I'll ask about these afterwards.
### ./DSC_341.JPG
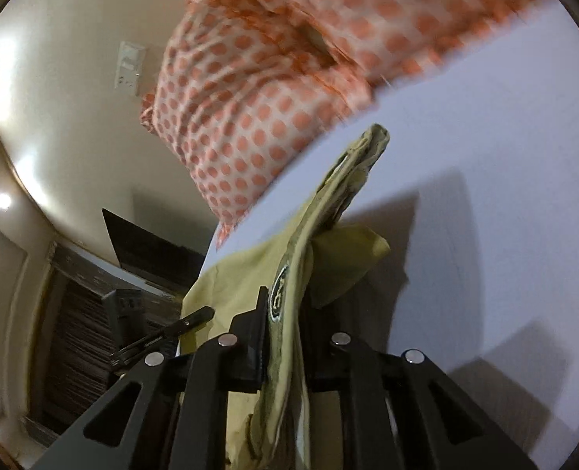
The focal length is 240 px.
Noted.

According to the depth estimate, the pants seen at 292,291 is 9 centimeters from the camera.
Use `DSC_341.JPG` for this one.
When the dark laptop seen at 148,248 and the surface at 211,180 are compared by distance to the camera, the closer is the surface at 211,180.
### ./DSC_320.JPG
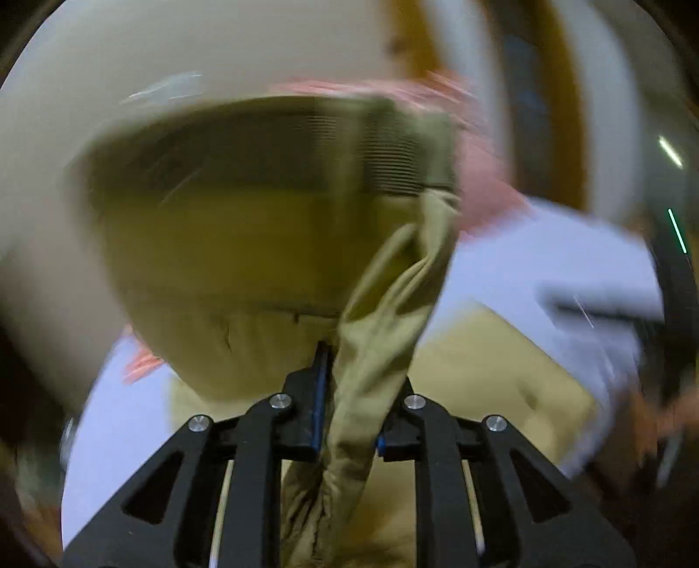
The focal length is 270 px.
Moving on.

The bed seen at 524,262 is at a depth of 39 centimeters.
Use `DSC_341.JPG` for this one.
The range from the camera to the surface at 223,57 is 33 centimeters.
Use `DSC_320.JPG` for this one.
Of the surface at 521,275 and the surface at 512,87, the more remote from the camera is the surface at 512,87.
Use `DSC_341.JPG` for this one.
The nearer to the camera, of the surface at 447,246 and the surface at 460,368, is the surface at 460,368.
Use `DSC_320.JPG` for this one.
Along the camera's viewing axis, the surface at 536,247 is 42 centimeters out.
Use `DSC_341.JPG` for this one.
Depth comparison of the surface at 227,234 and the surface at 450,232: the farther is the surface at 227,234.
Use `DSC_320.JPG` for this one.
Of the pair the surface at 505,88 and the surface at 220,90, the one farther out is the surface at 505,88.
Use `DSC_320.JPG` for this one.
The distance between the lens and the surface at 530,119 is 109 centimeters.
